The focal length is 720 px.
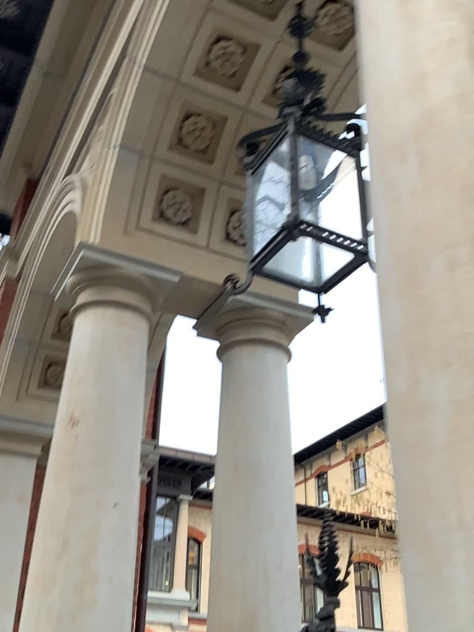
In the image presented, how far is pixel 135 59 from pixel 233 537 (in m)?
2.18

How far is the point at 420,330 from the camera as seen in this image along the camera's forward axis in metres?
0.92

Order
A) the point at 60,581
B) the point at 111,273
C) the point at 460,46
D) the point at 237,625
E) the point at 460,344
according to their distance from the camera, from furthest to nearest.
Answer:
the point at 111,273, the point at 237,625, the point at 60,581, the point at 460,46, the point at 460,344

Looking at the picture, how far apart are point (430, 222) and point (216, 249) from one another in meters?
2.56

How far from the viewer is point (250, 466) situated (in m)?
3.08

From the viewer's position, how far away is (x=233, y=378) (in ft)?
10.9

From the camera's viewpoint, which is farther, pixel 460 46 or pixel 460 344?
pixel 460 46

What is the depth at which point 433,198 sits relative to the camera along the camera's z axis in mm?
997

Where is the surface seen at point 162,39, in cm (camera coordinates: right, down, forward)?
(-34, -126, 325)

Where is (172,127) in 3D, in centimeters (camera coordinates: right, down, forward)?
(-31, -91, 346)

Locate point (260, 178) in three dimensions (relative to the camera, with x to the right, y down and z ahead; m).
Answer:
(0.09, -0.52, 2.71)

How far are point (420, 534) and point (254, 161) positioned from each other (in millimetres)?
2089

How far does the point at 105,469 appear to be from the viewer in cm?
277

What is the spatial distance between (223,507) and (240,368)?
630mm

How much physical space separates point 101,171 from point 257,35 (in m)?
0.96

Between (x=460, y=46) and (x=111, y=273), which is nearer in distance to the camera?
(x=460, y=46)

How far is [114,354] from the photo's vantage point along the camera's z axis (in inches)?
119

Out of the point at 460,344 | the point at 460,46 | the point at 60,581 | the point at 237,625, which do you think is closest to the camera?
the point at 460,344

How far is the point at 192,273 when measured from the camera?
3391 mm

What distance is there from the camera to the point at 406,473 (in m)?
0.88

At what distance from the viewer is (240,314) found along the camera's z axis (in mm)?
3440

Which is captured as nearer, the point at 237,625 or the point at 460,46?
the point at 460,46

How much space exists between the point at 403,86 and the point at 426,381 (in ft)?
1.72
